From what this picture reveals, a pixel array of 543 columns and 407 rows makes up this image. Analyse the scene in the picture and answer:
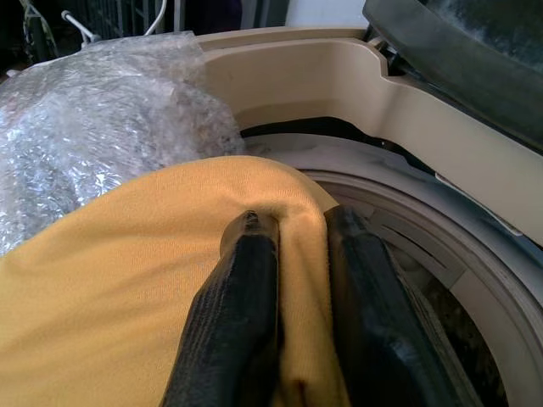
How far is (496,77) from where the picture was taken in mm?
296

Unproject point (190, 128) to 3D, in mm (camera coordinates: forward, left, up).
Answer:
(220, 52, 45)

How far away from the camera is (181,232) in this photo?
109 millimetres

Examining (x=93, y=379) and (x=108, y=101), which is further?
(x=108, y=101)

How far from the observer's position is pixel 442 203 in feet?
1.30

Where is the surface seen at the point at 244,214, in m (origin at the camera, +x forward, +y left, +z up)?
(0.095, 0.007, -0.004)

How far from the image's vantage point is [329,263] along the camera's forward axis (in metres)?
0.08

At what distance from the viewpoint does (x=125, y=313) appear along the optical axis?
102 mm

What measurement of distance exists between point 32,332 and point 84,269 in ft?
0.07

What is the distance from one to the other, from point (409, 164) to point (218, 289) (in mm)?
410

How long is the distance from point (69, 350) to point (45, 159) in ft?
0.39

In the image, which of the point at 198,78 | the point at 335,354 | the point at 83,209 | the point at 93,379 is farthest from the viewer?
the point at 198,78

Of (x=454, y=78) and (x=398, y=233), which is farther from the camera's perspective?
(x=398, y=233)

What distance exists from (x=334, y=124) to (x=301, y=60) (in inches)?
4.25

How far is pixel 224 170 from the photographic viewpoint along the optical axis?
0.11 meters

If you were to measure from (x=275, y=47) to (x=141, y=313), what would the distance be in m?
0.31

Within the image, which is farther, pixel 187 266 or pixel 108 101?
pixel 108 101

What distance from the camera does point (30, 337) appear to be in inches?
4.12

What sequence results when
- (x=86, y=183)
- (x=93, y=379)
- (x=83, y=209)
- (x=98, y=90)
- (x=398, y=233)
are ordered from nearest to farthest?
(x=93, y=379), (x=83, y=209), (x=86, y=183), (x=98, y=90), (x=398, y=233)

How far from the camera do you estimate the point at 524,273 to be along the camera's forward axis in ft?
1.13

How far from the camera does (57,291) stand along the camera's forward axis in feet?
0.36

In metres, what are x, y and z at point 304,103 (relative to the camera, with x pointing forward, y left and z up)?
(0.405, -0.037, 0.113)

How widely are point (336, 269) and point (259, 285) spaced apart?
18 millimetres
